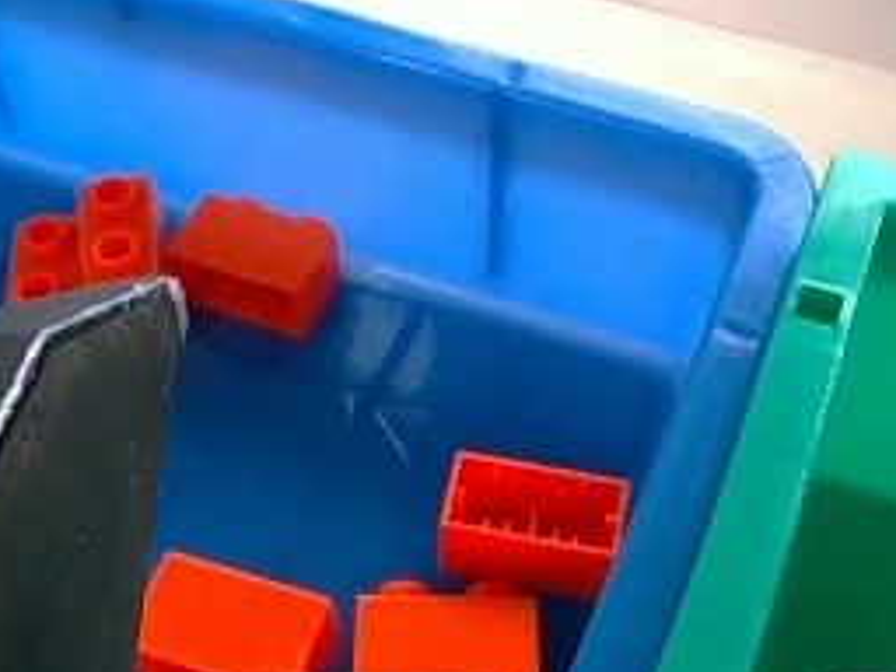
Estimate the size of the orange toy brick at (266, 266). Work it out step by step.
Physical span ≈ 3.1 cm
Opposite edges: (173, 240), (335, 285)
Apparent span = √((335 − 173)² + (285 − 240)²) = 168 px
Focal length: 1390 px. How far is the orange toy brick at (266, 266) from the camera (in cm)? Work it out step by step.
Depth = focal length × physical span ÷ apparent span = 1390 × 3.1 ÷ 168 = 25.6 cm
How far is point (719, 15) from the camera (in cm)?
33.2
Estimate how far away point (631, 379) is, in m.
0.25
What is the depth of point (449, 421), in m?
0.25
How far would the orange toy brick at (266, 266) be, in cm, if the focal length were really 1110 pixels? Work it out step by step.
Depth = focal length × physical span ÷ apparent span = 1110 × 3.1 ÷ 168 = 20.5 cm
